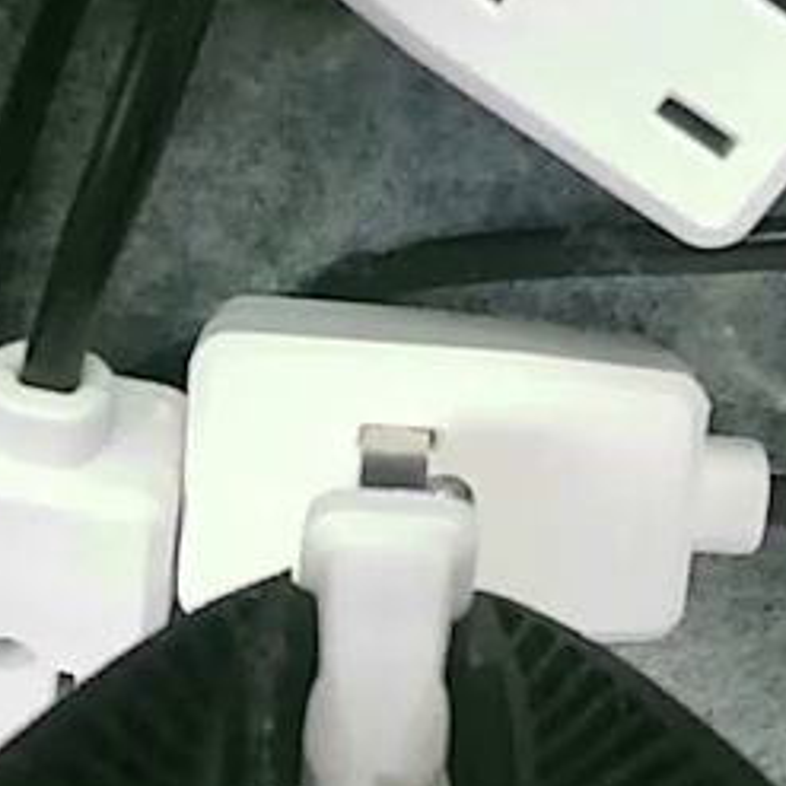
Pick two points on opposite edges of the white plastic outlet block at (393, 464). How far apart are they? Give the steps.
Physical size: about 5.9 cm
Opposite edges: (187, 447), (767, 497)
Apparent size = sqrt((767 - 187)^2 + (497 - 447)^2) = 582 px
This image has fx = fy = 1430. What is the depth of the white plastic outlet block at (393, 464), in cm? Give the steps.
Distance from the camera = focal length * physical size / apparent size = 1430 * 5.9 / 582 = 14.5 cm
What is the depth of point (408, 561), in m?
0.12
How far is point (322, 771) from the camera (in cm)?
11.4
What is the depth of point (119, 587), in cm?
14.8
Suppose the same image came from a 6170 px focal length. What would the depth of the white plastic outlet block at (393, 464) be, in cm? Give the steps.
Distance from the camera = focal length * physical size / apparent size = 6170 * 5.9 / 582 = 62.5 cm
